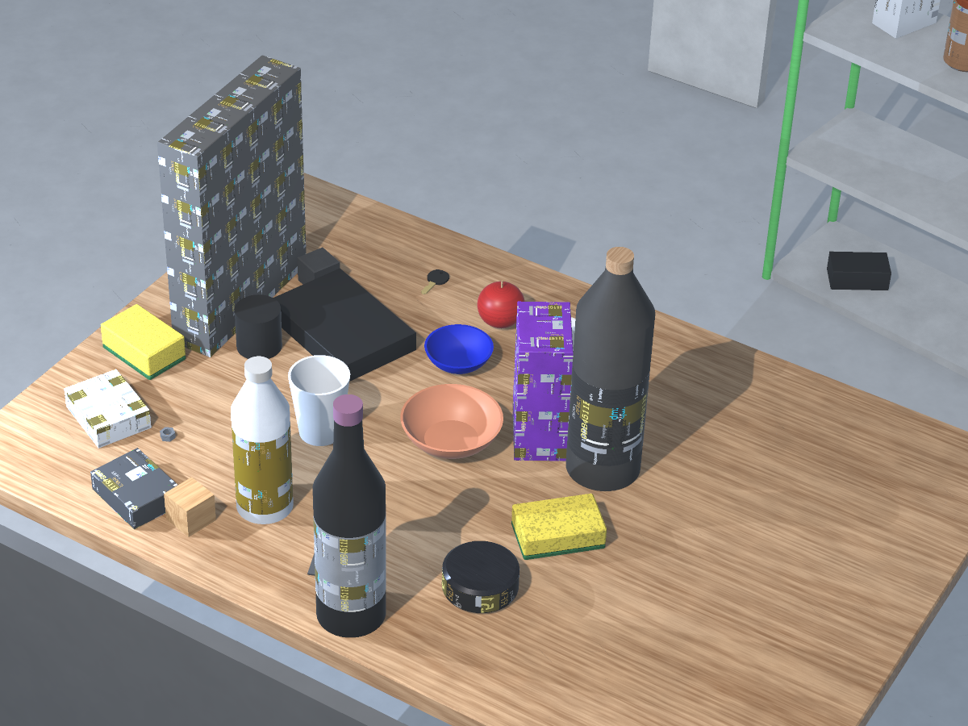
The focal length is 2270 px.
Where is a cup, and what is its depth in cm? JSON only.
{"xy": [317, 395], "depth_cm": 261.9}
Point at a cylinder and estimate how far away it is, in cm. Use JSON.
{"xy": [258, 327], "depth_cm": 276.7}
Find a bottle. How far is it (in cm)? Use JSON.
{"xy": [610, 377], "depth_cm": 252.6}
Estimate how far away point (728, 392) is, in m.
2.778
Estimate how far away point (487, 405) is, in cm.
270.6
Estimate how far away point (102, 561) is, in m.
3.671
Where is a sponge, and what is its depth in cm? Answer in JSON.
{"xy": [558, 526], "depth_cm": 254.6}
